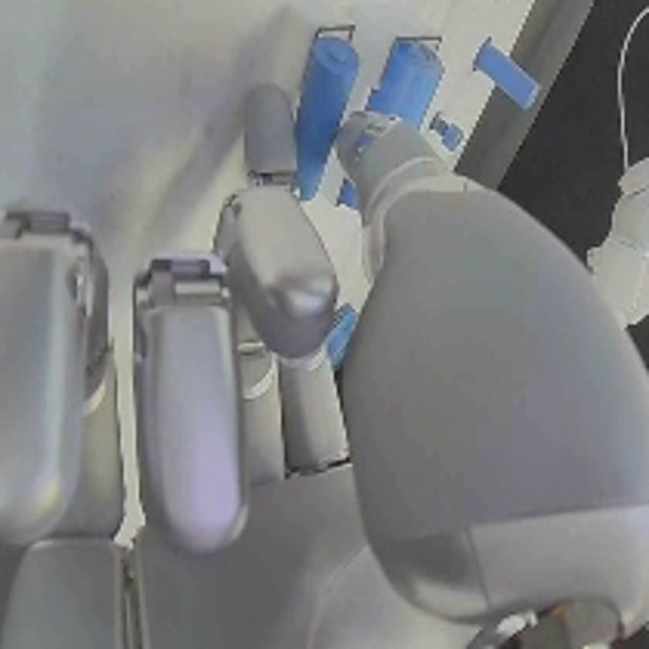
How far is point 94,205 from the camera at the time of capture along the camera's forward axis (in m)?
0.103

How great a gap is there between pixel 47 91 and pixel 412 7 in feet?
0.468

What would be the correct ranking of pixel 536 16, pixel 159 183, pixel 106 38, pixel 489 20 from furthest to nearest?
pixel 536 16 > pixel 489 20 > pixel 159 183 > pixel 106 38

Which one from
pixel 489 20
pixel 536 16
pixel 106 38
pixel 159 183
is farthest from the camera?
pixel 536 16

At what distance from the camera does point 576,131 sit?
0.612 metres

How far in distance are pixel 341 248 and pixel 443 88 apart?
102 mm

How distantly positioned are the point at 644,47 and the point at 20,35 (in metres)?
0.785

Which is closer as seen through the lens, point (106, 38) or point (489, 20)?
point (106, 38)

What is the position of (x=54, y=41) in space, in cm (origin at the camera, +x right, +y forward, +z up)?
(-5.8, 6.8, 4.4)

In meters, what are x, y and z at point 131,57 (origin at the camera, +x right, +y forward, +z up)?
(-0.047, 0.084, 0.049)

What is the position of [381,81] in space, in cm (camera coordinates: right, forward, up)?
(2.2, 14.9, 7.6)

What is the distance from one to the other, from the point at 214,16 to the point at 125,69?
26 mm

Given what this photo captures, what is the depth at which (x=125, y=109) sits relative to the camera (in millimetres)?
92

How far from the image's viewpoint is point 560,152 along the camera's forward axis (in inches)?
25.50

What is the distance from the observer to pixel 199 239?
0.147 metres

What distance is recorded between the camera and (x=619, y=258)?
0.291m

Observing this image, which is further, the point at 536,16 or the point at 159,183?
the point at 536,16

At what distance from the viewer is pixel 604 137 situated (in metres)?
0.593

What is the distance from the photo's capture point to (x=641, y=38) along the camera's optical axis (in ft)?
1.582

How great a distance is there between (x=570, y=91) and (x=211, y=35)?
72.4cm

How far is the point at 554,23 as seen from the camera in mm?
356
